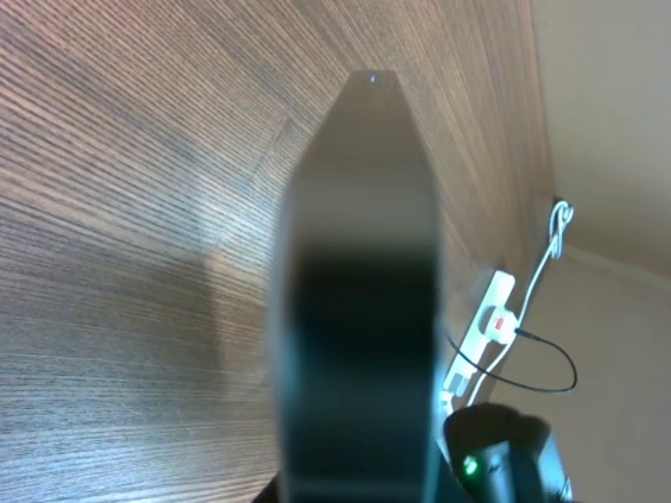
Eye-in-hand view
Input: Tell me the distance from the camera to the spot at pixel (555, 412). (Unit: centimeters)
Output: Roughly 92.2 cm.
Input: How far away from the viewer does the spot at pixel (466, 176) sit in centimeters?
Output: Roughly 47.6 cm.
Input: Estimate how far the spot at pixel (4, 414) lies from the spot at pixel (256, 21) in the physical scene. (Unit: centimeters)
Output: Roughly 20.0 cm.
Input: The spot at pixel (343, 80) is how far from the camera in centimeters?
Output: Roughly 27.8 cm.
Input: How far does the camera sit from the spot at pixel (256, 21) in centimeters?
Output: Roughly 21.7 cm.
